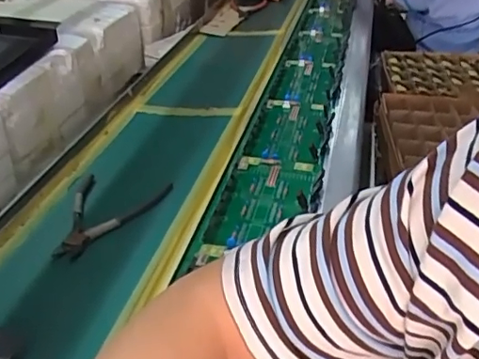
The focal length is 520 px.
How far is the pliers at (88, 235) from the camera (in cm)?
59.6
